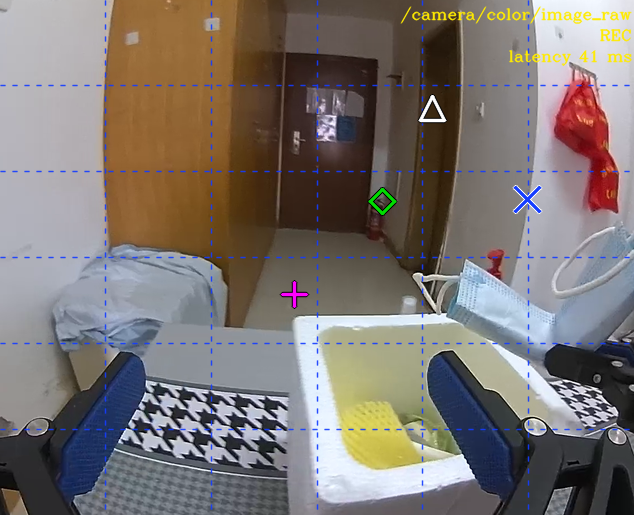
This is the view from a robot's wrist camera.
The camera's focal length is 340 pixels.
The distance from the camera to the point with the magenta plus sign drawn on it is 237 centimeters.
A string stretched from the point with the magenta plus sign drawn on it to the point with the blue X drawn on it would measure 163 centimeters.
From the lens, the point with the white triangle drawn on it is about 251 centimeters away.
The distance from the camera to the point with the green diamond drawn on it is 381 centimeters.
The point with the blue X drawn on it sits 126 centimeters from the camera.
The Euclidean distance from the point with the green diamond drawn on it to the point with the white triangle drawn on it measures 144 centimeters.
